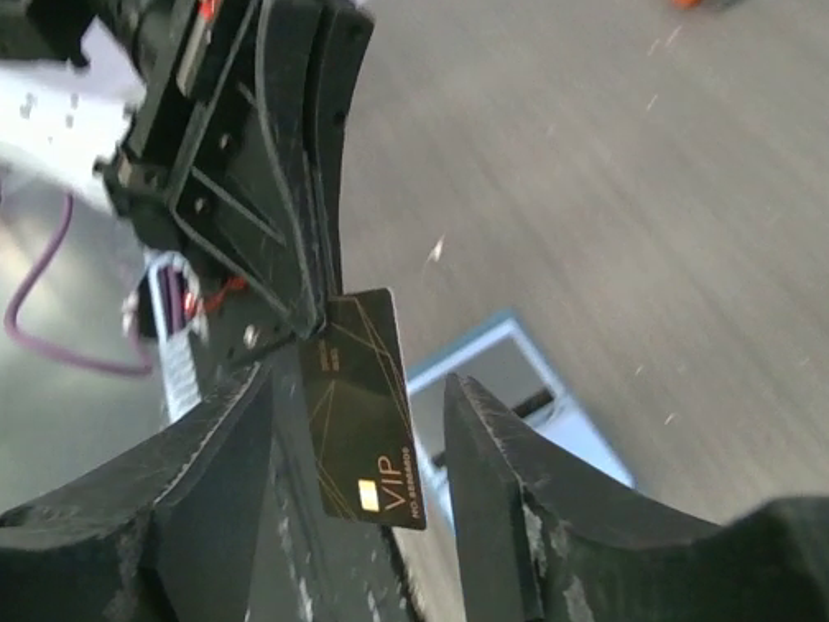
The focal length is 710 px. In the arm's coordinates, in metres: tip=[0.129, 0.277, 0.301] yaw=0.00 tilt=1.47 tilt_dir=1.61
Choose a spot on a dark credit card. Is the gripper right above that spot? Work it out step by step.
Dark credit card: pixel (349, 357)
Going straight down, the gripper lands at: (560, 614)
Error right in the image ≈ -0.036 m
Error up in the image ≈ 0.056 m
Image right, in the arm's axes = (cos(yaw), sin(yaw)) = (cos(0.00), sin(0.00)) = (1.000, 0.000)
Image up, in the arm's axes = (-sin(yaw), cos(yaw)) = (0.000, 1.000)
Move = error right · image right + error up · image up = -0.036 · (1.000, 0.000) + 0.056 · (0.000, 1.000) = (-0.036, 0.056) m
New position = tip + move = (0.129, 0.277) + (-0.036, 0.056) = (0.093, 0.333) m
Length of the move = √((-0.036)² + 0.056²) = 0.067 m
Lined up (within 0.02 m)? 0.067 ≥ 0.02, so no
